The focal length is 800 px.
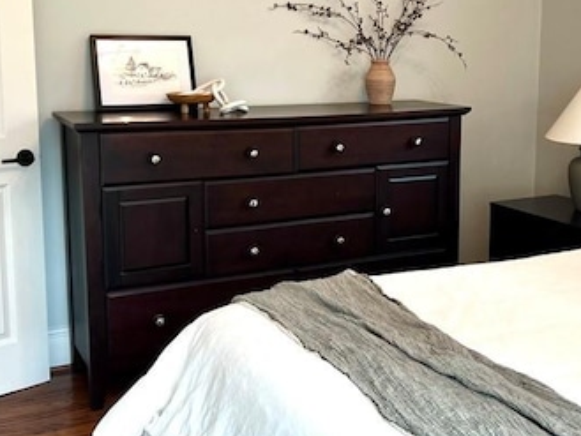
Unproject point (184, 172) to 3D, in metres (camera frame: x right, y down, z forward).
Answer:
(-0.38, -0.17, 2.96)

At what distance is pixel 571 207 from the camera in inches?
139

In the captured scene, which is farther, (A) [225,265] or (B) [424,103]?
(B) [424,103]

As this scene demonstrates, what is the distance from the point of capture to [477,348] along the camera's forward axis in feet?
5.98

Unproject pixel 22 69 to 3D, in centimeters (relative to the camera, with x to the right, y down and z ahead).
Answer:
(-99, -55, 302)

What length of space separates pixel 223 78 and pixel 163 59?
286 millimetres

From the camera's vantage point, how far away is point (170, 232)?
2996 mm

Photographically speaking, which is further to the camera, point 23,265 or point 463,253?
point 463,253

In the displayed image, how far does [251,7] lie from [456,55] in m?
1.12

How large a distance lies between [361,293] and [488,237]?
2260 mm

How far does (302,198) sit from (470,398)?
5.68ft

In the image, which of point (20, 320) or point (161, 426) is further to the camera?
point (20, 320)

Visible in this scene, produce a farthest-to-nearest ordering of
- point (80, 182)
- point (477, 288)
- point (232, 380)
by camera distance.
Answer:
point (80, 182) → point (477, 288) → point (232, 380)

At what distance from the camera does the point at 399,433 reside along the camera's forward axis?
1.43m

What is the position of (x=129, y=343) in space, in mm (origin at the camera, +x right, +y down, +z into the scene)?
(-578, 450, 3023)

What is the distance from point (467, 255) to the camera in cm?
422

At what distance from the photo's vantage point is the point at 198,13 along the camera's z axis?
11.2 feet

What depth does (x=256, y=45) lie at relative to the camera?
353 centimetres

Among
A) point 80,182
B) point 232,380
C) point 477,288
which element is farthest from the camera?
point 80,182

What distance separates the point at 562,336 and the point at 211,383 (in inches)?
32.6

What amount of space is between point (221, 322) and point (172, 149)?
1081mm

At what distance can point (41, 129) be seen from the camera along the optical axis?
323 centimetres

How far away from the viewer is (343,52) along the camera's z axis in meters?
3.71
